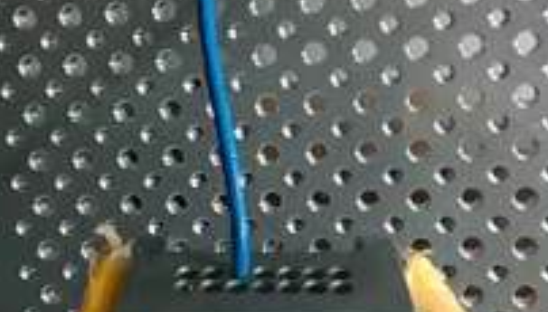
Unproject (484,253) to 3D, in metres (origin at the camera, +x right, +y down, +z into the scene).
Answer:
(0.083, 0.039, 0.327)

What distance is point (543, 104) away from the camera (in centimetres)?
31.4

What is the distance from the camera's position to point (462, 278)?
32.9cm

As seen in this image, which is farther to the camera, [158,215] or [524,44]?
[158,215]

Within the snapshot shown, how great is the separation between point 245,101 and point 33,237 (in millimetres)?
112

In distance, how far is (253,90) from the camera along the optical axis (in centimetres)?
32.8

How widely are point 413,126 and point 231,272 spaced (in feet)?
0.683

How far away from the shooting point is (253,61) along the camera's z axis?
1.071 ft

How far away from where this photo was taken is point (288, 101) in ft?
1.073

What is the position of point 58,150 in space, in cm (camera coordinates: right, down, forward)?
(-9.1, -0.2, 34.4)

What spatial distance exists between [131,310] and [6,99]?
0.821 ft

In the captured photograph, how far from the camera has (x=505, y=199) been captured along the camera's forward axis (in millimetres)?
322

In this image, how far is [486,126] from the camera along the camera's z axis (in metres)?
0.318

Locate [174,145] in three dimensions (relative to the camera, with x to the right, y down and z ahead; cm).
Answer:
(-4.1, -0.4, 33.6)

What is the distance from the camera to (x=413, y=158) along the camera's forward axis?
0.325 meters

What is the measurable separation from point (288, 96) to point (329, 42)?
0.087 feet

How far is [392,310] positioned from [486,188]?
0.217 m

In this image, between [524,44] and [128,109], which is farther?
[128,109]

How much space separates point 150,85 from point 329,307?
234mm

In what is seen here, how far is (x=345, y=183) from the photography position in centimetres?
33.0
